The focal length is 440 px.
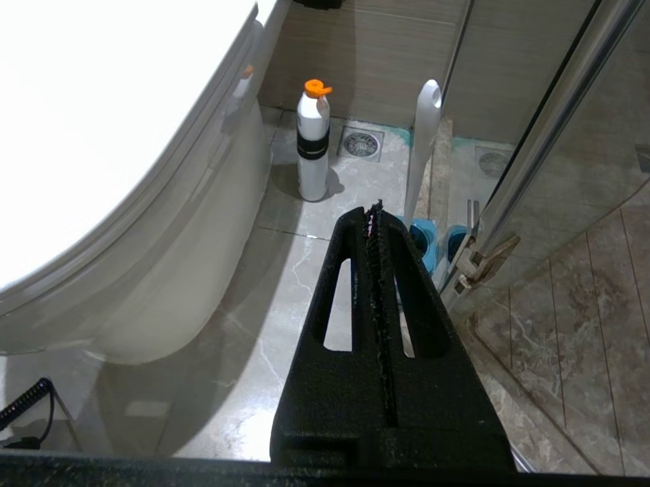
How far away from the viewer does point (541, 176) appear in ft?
1.158

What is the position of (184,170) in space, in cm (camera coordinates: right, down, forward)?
(-14.2, -7.4, 43.5)

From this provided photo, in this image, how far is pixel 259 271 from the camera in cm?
81.2

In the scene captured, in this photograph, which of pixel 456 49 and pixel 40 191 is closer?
pixel 40 191

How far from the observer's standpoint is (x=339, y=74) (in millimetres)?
938

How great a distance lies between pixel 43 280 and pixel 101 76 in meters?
0.224

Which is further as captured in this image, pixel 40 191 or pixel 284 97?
pixel 284 97

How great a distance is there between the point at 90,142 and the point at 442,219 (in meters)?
0.442

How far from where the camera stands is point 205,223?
2.161 ft

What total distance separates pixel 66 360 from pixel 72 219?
0.491 metres

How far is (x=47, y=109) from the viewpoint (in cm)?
40.5

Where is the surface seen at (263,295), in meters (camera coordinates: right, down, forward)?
(-0.114, 0.095, 0.785)

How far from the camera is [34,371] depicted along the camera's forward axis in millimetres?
708

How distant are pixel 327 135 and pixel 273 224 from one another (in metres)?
0.212

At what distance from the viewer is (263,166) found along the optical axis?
0.881 meters

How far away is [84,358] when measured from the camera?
0.720 metres

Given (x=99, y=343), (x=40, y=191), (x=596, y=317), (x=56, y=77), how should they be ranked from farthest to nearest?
(x=596, y=317), (x=99, y=343), (x=56, y=77), (x=40, y=191)

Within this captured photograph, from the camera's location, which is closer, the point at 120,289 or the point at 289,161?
the point at 120,289

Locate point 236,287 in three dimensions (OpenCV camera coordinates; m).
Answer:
(-0.164, 0.081, 0.793)

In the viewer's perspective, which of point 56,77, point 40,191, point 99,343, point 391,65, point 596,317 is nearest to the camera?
point 40,191

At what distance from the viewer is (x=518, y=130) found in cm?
37.9

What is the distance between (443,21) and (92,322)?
77.6cm

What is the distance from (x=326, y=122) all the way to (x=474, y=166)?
32.8cm
